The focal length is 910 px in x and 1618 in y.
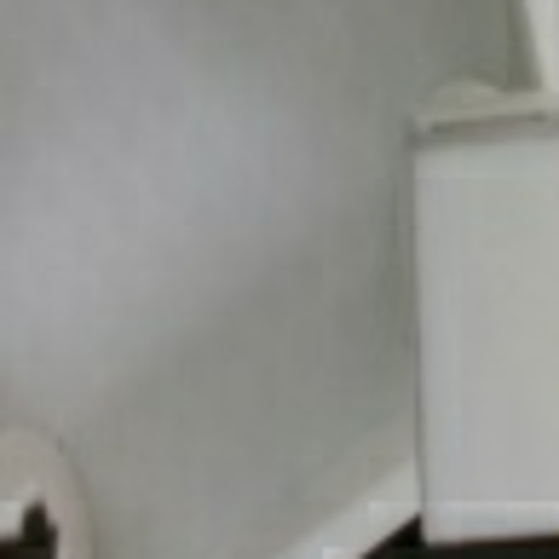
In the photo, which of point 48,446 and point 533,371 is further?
point 48,446

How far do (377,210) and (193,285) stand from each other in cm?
4.4

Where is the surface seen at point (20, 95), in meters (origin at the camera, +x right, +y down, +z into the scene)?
(-0.059, -0.024, 0.216)

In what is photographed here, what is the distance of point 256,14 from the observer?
0.210 meters

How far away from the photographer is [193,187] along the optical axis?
0.704 ft

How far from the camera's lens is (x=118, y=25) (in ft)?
0.698

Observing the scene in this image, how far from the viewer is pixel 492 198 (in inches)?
4.65

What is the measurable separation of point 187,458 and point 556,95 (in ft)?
0.323

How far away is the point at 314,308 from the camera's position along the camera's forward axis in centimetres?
21.5

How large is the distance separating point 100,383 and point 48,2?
0.051 m

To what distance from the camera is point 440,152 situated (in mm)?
119

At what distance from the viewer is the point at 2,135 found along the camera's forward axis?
218 mm

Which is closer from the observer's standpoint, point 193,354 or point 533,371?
point 533,371

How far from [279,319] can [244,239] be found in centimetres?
1.3

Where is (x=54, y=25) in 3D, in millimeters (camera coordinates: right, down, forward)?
(-51, -33, 214)

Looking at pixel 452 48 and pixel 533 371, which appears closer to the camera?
pixel 533 371

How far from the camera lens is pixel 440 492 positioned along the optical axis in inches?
4.81

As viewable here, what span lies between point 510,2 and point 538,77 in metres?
0.026

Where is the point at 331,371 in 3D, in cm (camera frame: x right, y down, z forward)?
(1.2, 1.2, 21.6)

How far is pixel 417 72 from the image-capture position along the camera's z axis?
20.7cm

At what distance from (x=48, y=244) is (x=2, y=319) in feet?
0.048
